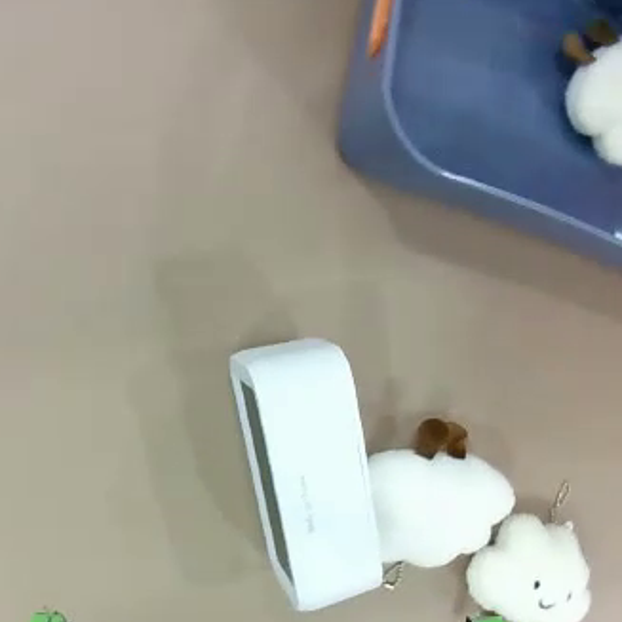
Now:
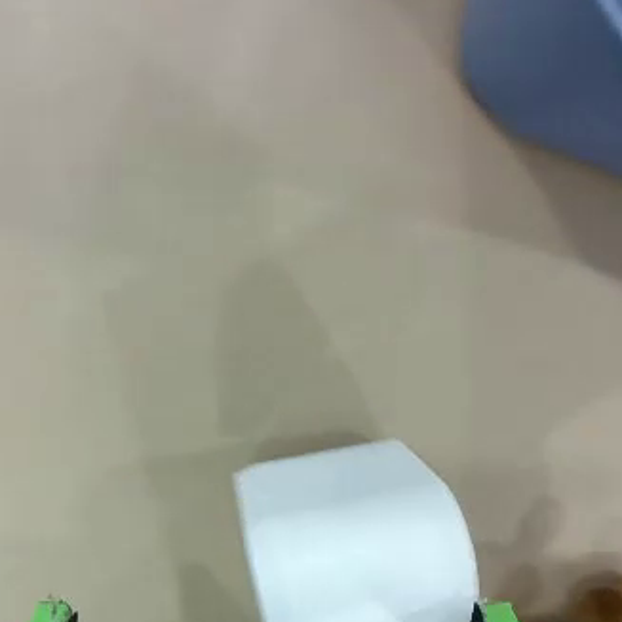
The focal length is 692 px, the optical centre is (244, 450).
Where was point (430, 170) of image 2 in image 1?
[326, 197]
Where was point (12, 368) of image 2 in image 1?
[99, 302]
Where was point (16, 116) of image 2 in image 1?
[105, 161]
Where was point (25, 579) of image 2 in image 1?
[98, 430]
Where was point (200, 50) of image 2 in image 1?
[207, 131]
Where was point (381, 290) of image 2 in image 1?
[300, 260]
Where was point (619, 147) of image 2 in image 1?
[421, 184]
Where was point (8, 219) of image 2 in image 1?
[100, 218]
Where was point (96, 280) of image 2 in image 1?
[149, 254]
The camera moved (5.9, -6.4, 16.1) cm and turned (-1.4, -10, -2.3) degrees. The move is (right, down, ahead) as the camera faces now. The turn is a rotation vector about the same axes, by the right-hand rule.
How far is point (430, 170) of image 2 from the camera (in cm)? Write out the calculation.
Match in image 1: (326, 197)
Lens distortion: too large to triangulate
Estimated depth ≈ 18.4 cm
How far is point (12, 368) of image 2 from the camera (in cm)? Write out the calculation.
Match in image 1: (99, 302)
Lens distortion: too large to triangulate
Estimated depth ≈ 19.8 cm
